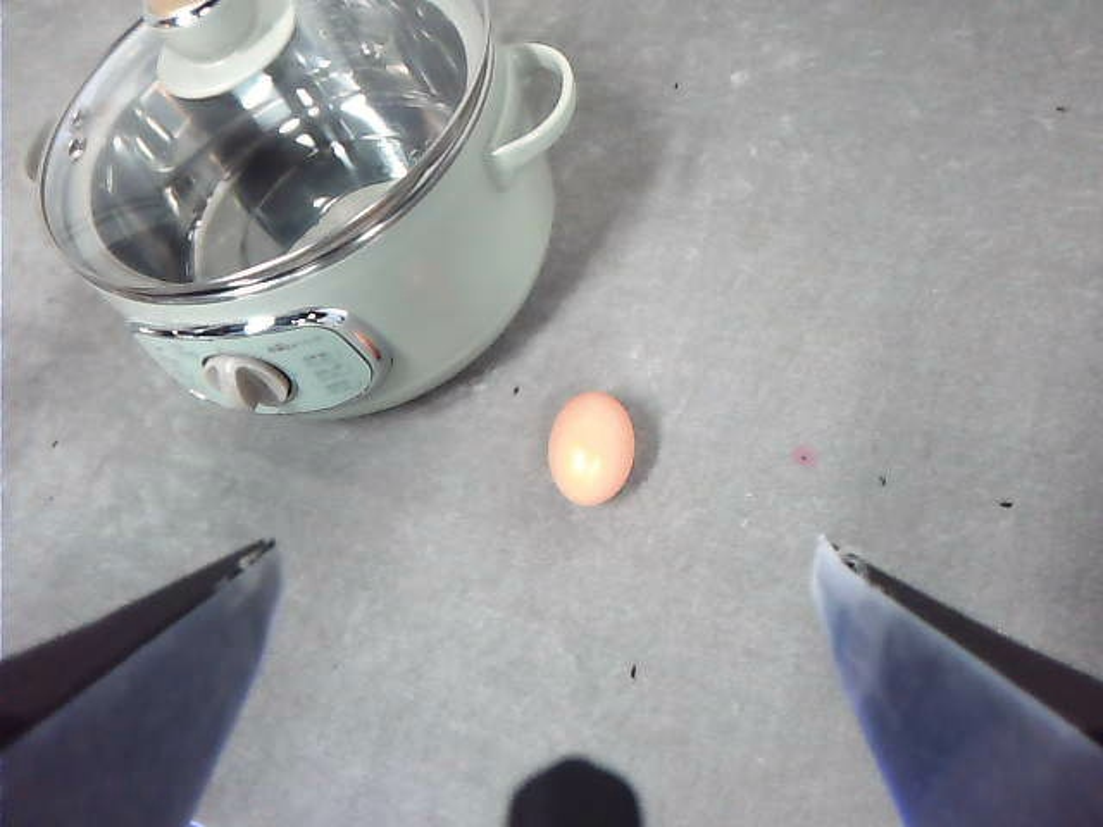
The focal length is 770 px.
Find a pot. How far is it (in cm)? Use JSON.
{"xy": [300, 188], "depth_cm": 48.8}
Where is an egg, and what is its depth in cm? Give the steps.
Position in the image: (592, 443)
Edges: (591, 391), (591, 505)
Span in the image = 505 - 391 = 114 px
True span: about 5.7 cm
Depth = focal length * true span / span in the image = 770 * 5.7 / 114 = 38.5 cm
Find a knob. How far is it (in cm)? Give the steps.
Position in the image: (250, 383)
Edges: (207, 382), (290, 382)
Span in the image = 290 - 207 = 83 px
True span: about 4.0 cm
Depth = focal length * true span / span in the image = 770 * 4.0 / 83 = 37.1 cm
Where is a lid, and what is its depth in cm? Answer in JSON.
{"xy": [247, 138], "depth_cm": 46.6}
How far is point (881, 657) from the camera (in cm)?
11.3
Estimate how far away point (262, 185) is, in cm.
48.1
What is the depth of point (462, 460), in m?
0.424
